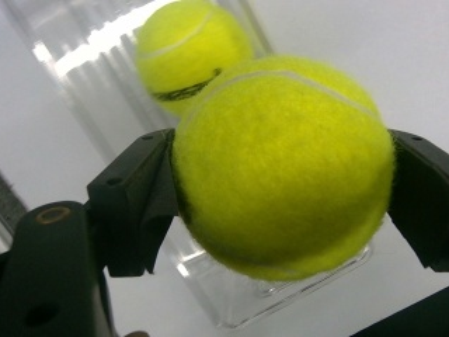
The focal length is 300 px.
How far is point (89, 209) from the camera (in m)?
0.07
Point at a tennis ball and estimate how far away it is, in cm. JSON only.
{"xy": [282, 146], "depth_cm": 7.9}
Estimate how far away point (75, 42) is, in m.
0.21
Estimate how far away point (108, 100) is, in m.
0.21
